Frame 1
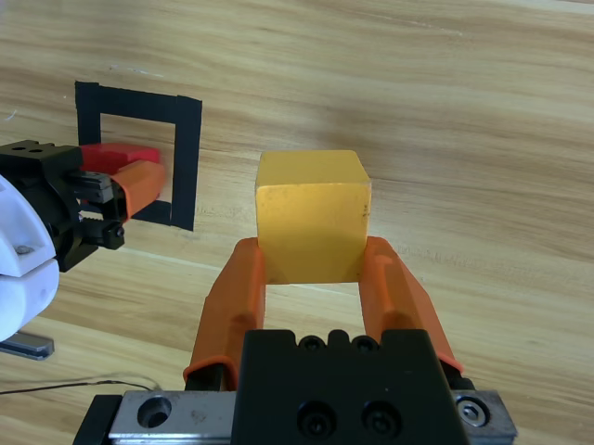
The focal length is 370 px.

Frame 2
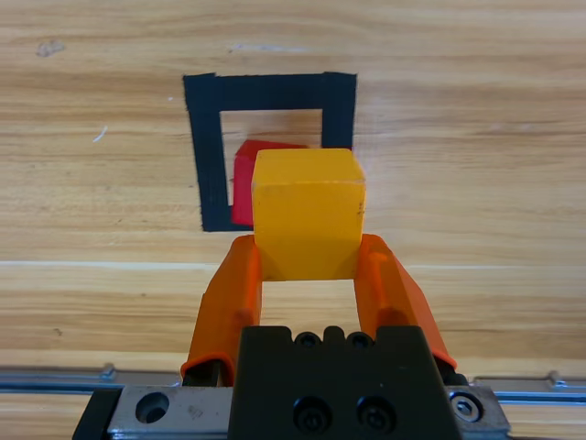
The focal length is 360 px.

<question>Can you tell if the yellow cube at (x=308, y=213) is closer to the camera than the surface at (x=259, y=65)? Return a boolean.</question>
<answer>True</answer>
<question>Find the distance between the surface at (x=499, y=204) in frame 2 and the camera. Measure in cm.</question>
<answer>24.0</answer>
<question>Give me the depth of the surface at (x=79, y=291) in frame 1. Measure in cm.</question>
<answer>33.4</answer>
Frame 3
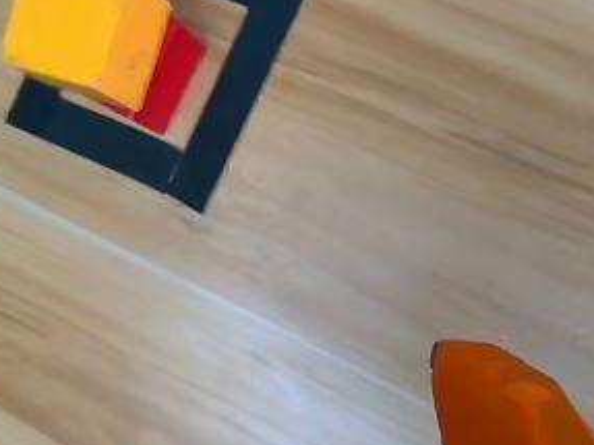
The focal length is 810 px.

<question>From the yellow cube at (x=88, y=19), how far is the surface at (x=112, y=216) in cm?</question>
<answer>10.1</answer>
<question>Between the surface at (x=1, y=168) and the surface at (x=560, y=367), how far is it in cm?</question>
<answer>24.6</answer>
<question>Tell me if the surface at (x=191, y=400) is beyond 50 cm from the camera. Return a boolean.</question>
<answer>False</answer>
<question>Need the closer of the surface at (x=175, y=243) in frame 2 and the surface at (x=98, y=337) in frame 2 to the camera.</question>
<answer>surface at (x=175, y=243) in frame 2</answer>
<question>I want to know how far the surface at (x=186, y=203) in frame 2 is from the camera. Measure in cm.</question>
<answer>24.8</answer>
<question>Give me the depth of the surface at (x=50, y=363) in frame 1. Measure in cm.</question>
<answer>36.7</answer>
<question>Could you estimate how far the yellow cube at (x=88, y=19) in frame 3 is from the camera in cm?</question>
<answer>26.7</answer>
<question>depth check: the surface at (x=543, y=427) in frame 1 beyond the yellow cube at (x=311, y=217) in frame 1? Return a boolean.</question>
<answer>True</answer>
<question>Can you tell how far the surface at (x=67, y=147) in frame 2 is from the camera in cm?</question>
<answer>23.3</answer>
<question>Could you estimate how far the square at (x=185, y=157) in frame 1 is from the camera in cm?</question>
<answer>28.0</answer>
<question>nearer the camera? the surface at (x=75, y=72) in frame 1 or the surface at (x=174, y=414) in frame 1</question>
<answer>surface at (x=174, y=414) in frame 1</answer>
